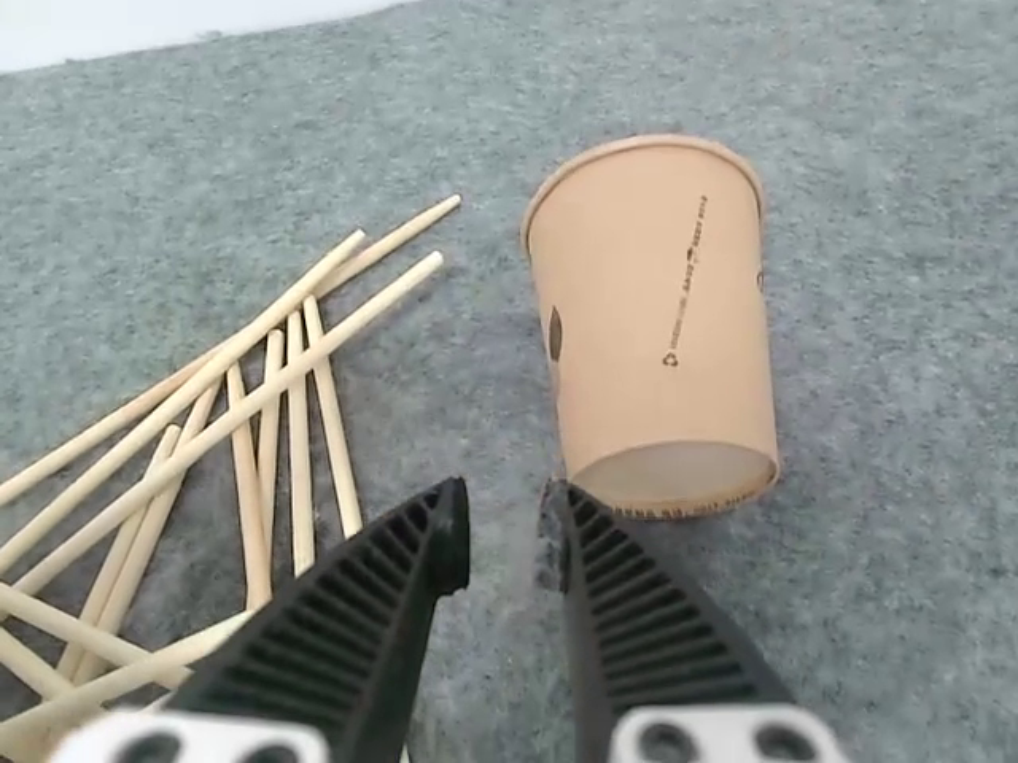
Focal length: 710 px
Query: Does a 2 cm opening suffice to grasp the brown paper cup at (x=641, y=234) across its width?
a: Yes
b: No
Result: b
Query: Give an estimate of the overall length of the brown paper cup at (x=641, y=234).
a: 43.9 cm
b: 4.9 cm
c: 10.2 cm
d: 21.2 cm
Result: c
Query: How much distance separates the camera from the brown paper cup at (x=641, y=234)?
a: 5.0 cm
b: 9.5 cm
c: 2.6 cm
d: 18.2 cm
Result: d
